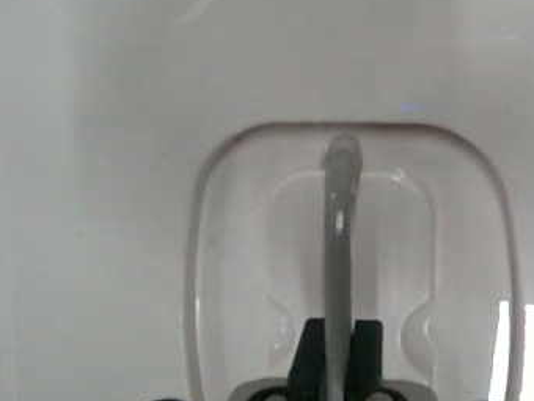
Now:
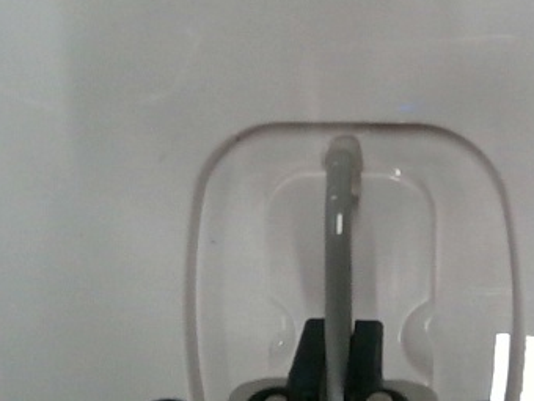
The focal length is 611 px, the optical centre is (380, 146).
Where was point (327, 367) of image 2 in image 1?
on the gripper
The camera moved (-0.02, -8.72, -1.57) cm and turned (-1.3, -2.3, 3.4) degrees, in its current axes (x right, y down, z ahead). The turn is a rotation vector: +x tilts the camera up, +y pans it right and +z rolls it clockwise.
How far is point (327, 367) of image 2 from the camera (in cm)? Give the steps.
In image 1: it moves with the camera, so can't triangulate
Estimated depth ≈ 14.7 cm
